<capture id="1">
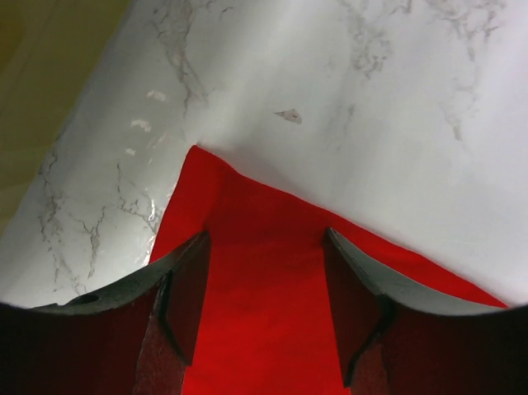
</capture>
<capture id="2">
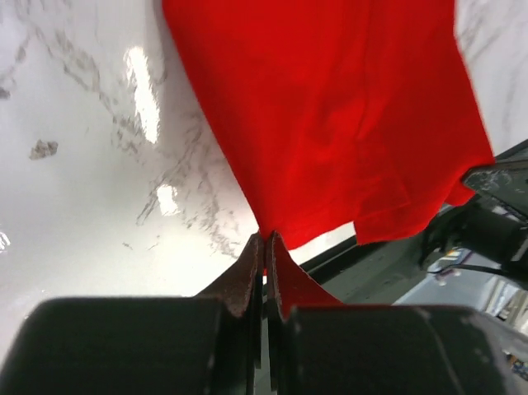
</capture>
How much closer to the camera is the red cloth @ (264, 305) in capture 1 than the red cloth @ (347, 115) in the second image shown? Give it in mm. 73 millimeters
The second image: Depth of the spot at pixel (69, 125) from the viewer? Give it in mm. approx. 135 millimeters
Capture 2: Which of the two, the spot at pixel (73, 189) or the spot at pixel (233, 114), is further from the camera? the spot at pixel (233, 114)
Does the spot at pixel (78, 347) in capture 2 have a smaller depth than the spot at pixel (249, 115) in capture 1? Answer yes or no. yes
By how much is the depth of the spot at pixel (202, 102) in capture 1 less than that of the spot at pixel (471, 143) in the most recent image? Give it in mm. 77 millimeters
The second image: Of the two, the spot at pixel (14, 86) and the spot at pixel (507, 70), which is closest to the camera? the spot at pixel (14, 86)
